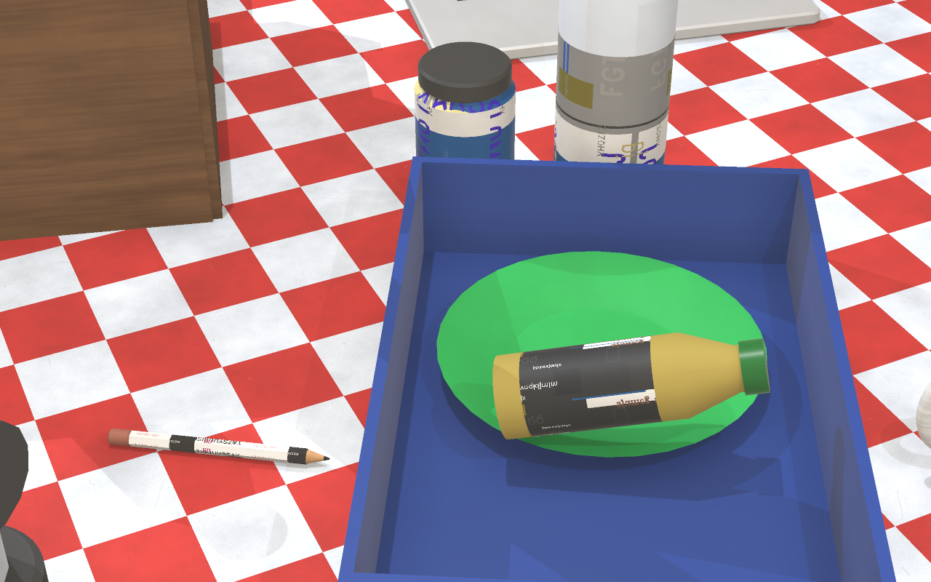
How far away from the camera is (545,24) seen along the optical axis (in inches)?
51.99

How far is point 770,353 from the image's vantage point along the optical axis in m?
0.97

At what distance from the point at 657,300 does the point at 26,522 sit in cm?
41.3

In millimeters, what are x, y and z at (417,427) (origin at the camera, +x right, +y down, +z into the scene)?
(-28, 81, 918)

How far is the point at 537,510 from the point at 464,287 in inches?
8.40

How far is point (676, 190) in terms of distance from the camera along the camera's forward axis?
3.355 feet

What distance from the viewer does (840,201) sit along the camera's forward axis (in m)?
1.12

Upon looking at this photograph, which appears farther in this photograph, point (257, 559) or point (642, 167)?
point (642, 167)

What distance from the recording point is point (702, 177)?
3.330 ft

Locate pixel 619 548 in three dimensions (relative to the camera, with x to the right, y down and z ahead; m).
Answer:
(0.083, 0.139, 0.839)

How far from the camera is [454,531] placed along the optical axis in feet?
2.79

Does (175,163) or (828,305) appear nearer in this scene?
(828,305)

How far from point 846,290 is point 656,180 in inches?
5.83

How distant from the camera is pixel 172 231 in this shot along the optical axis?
1090 millimetres

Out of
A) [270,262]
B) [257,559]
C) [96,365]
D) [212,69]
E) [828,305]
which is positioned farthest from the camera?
[212,69]

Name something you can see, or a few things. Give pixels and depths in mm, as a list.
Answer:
- bottle (622, 383): 837 mm
- pencil (213, 447): 898 mm

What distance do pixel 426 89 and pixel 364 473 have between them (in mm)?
360

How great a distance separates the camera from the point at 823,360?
0.90 metres
